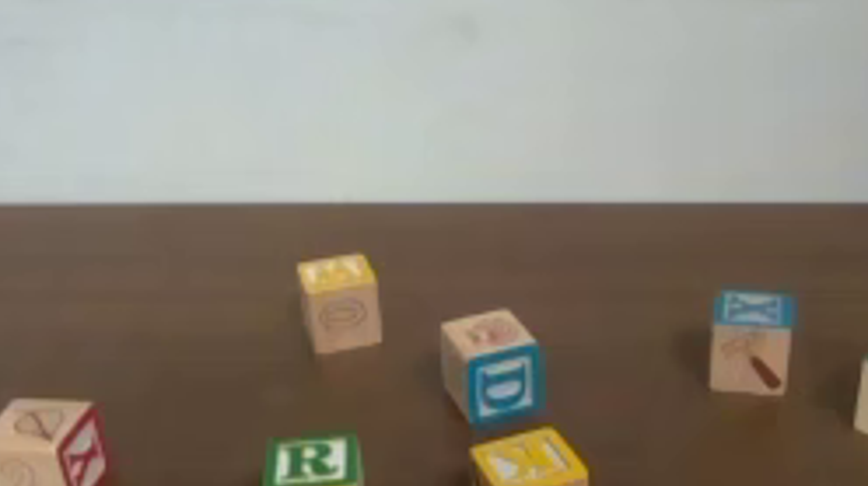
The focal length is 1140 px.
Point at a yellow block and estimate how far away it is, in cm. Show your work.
Position in the image: (530, 463)
Opposite edges: (485, 475), (573, 451)
Size in pixels = √((573 - 485)² + (475 - 451)²) = 91 px
Physical size ≈ 3.0 cm
Distance from the camera = focal length × physical size / size in pixels = 1140 × 3.0 / 91 = 37.6 cm
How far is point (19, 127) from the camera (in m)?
0.640
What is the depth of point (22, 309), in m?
0.544
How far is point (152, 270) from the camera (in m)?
0.578
